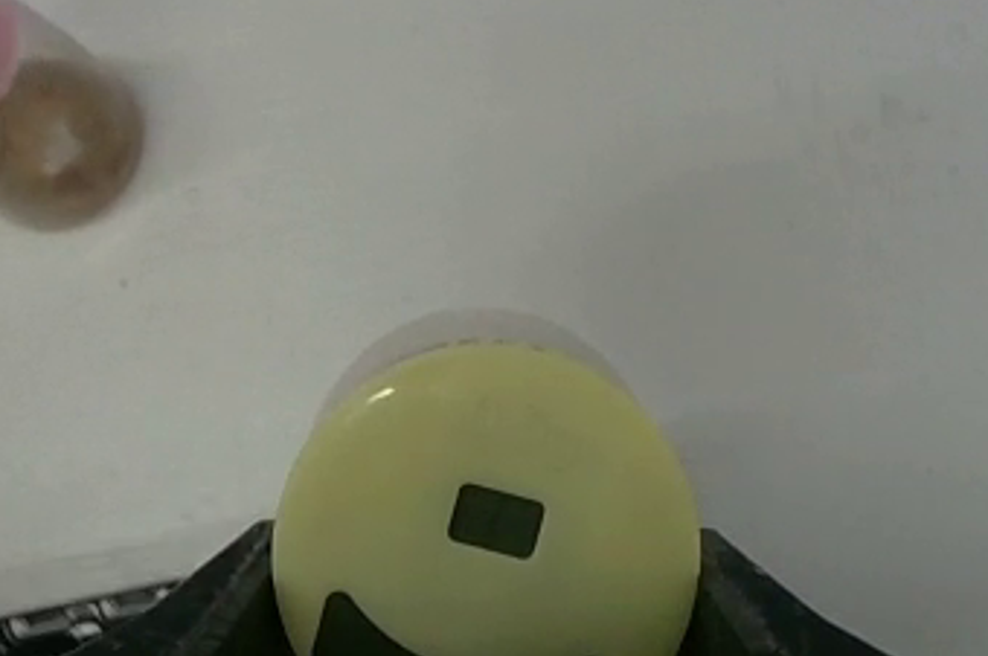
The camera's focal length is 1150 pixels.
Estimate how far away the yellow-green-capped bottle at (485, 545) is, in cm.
12.3
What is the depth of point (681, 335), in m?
0.373
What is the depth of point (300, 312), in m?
0.384
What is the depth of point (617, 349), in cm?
37.4
